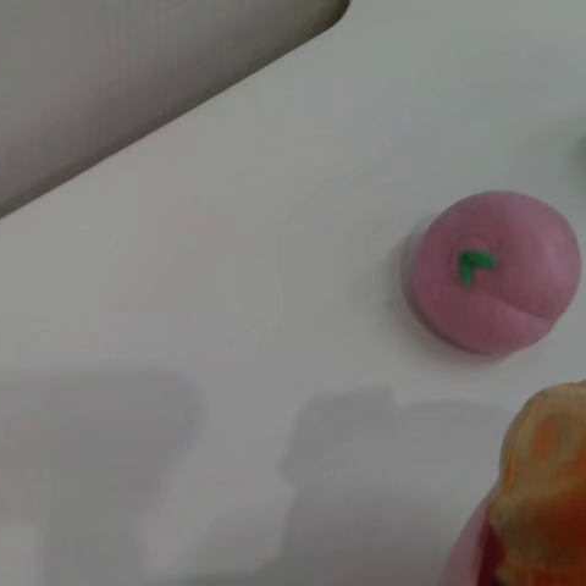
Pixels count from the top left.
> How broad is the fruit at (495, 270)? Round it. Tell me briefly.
Looks like 6 cm.
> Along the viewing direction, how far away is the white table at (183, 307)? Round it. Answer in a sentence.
Its depth is about 30 cm.
